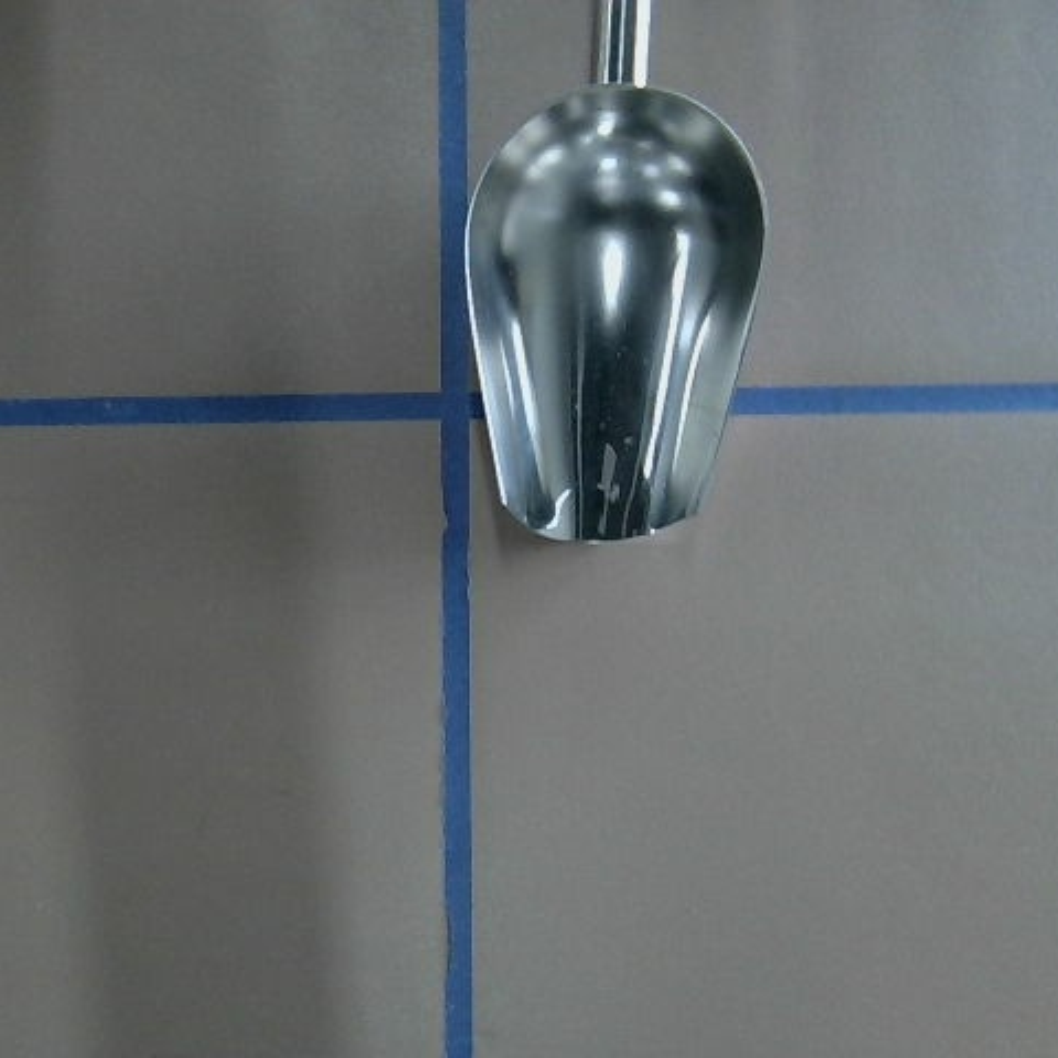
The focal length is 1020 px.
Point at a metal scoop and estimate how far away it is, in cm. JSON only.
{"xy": [613, 236], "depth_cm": 33.1}
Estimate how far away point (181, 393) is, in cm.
37.2
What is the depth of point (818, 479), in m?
0.367
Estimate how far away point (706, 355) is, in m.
0.336
